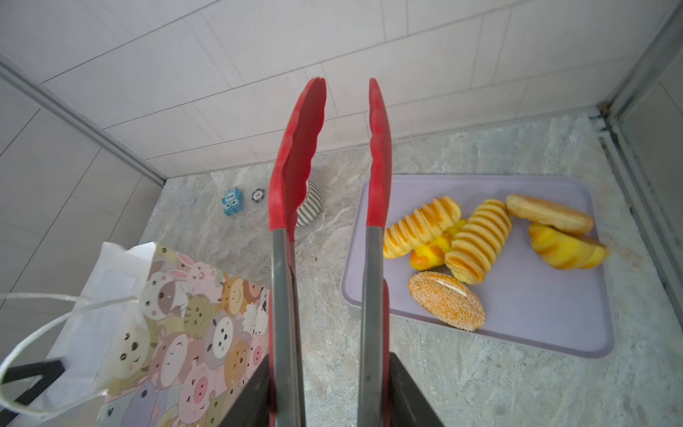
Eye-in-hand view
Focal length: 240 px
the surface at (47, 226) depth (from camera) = 23.4 inches
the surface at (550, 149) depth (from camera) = 17.5 inches
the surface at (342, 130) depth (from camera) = 23.2 inches
